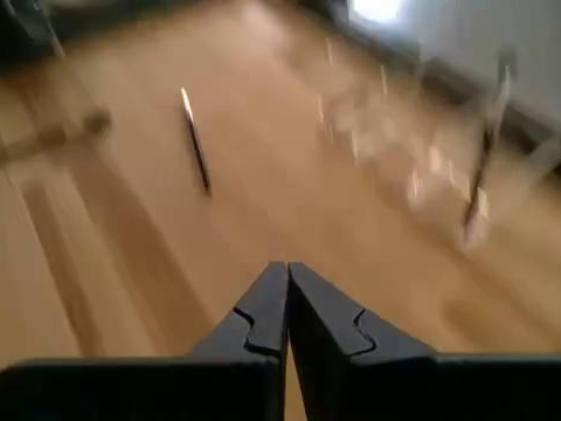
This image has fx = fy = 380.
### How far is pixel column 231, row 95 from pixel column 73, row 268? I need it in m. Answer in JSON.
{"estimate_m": 0.242}

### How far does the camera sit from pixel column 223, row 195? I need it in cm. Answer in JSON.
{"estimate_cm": 33.5}

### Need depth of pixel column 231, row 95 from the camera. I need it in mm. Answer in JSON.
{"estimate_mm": 417}

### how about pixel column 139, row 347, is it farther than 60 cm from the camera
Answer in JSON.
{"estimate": false}

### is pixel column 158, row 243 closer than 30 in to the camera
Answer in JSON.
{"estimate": true}

